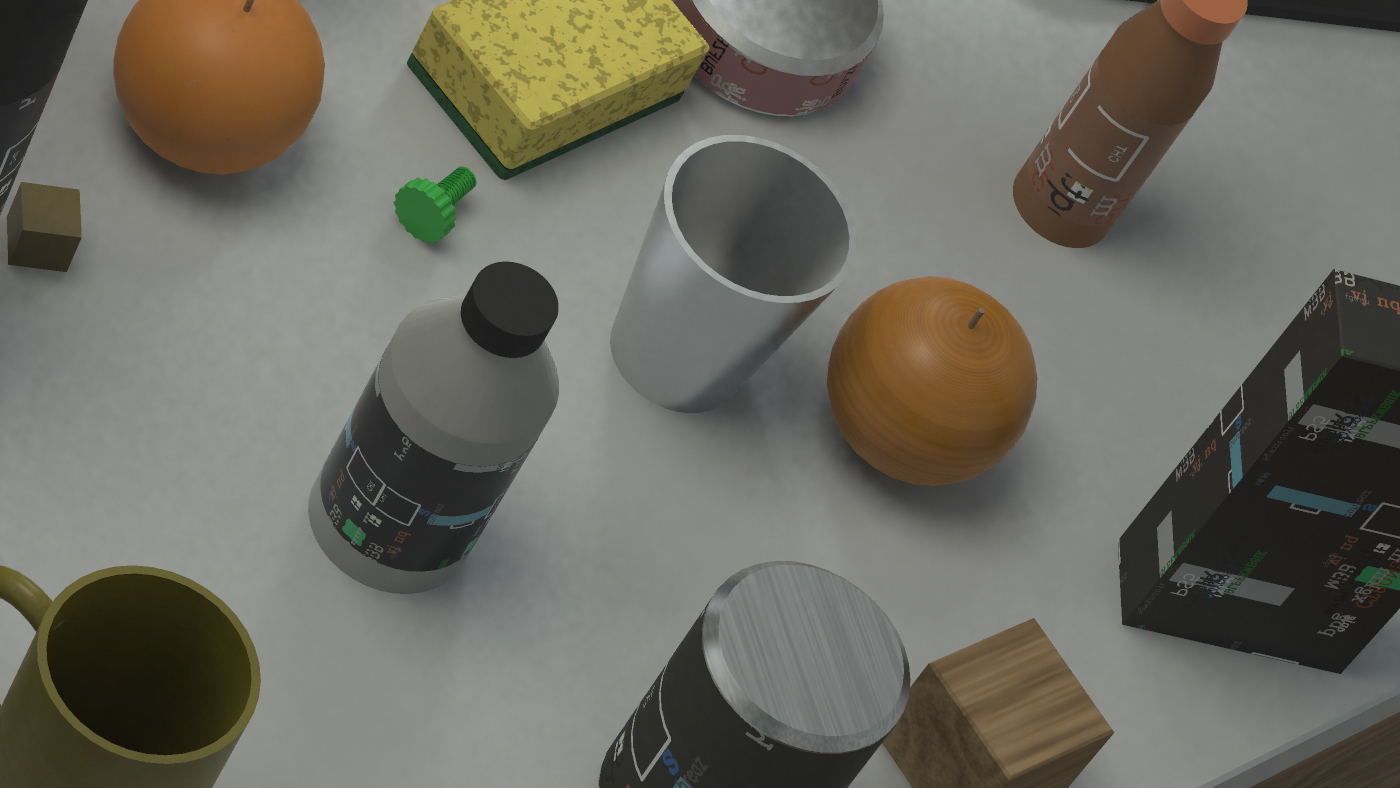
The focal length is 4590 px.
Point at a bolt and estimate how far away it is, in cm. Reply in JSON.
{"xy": [432, 204], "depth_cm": 168.3}
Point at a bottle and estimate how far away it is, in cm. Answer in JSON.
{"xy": [439, 433], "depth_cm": 153.1}
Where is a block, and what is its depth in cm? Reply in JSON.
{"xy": [998, 718], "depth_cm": 160.4}
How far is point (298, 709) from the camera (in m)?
1.563
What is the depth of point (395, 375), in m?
1.535
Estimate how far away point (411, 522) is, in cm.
157.0
